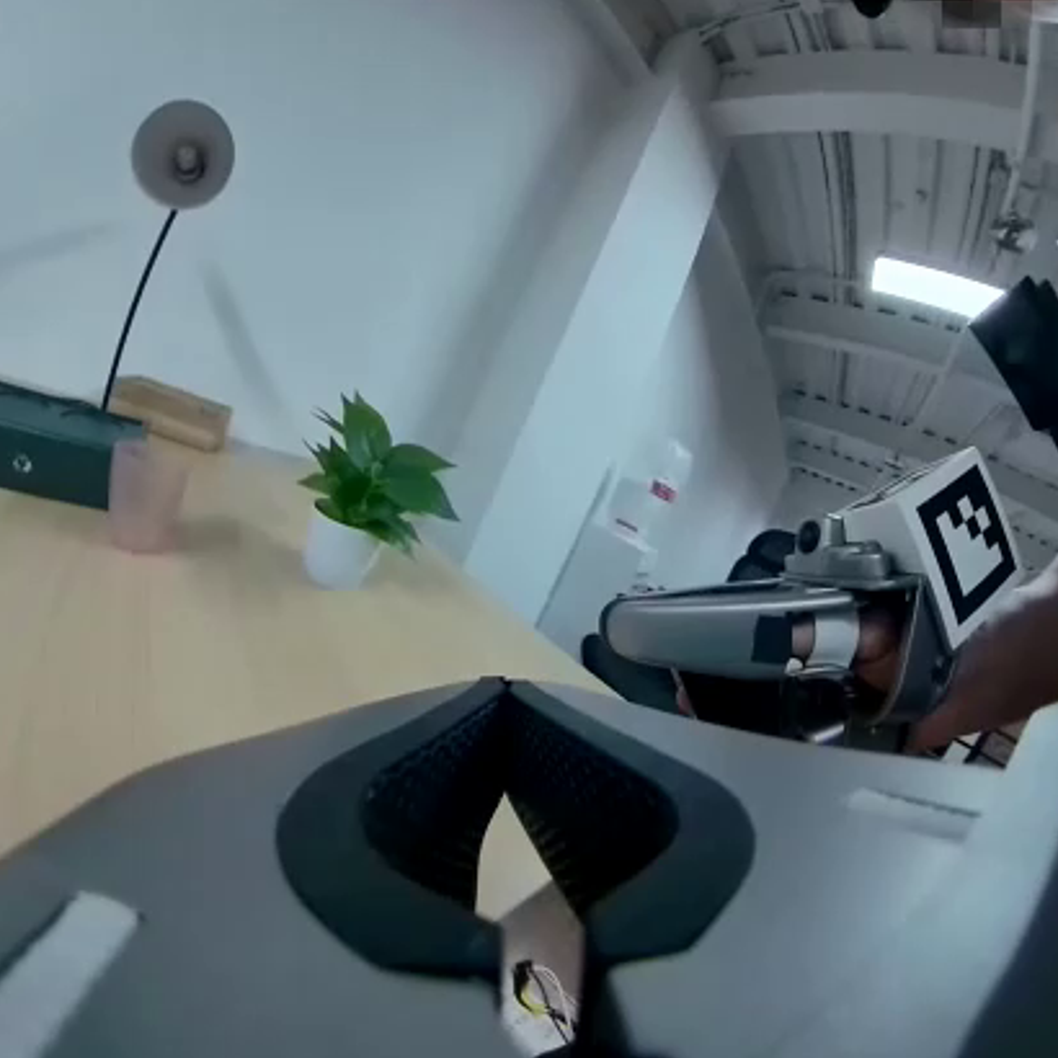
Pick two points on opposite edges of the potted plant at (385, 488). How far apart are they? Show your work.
Physical span: about 13.2 cm
Edges: (316, 492), (440, 485)
Apparent span = sqrt((440 - 316)^2 + (492 - 485)^2) = 124 px
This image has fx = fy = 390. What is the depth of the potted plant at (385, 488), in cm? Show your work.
Distance = focal length * physical span / apparent span = 390 * 13.2 / 124 = 41.5 cm
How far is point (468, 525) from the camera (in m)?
1.164
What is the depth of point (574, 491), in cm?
136.3
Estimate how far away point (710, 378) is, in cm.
232.2
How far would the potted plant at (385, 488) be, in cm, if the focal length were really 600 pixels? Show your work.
Distance = focal length * physical span / apparent span = 600 * 13.2 / 124 = 63.9 cm
